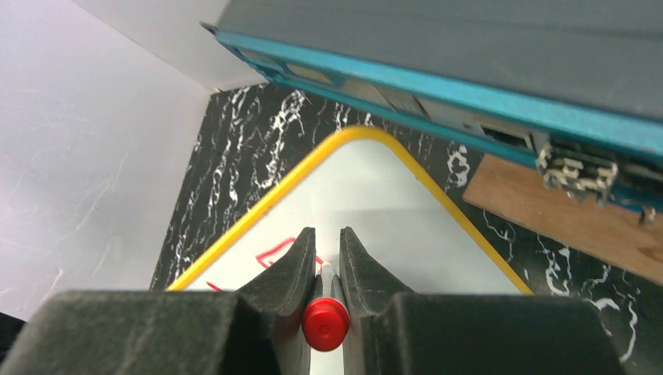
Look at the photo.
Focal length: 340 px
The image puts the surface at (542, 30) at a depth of 0.072 meters.
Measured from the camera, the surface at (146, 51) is 0.681 meters away.
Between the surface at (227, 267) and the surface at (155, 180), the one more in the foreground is the surface at (227, 267).
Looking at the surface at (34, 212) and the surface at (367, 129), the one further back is the surface at (34, 212).
